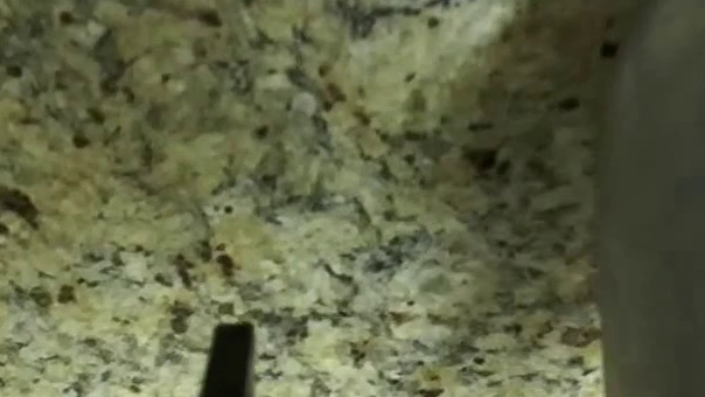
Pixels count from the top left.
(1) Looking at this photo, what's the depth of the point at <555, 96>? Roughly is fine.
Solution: The camera is 22 cm from the point at <555, 96>.
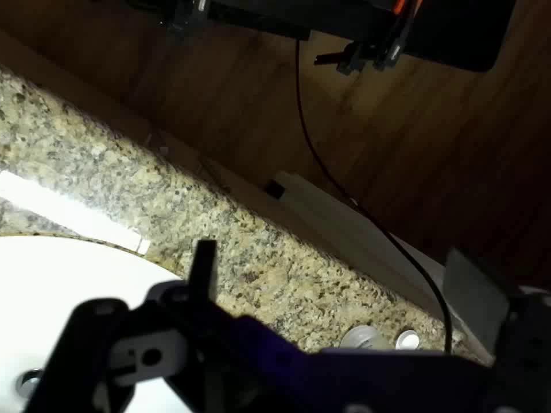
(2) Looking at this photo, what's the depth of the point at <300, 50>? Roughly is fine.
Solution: The camera is 144 cm from the point at <300, 50>.
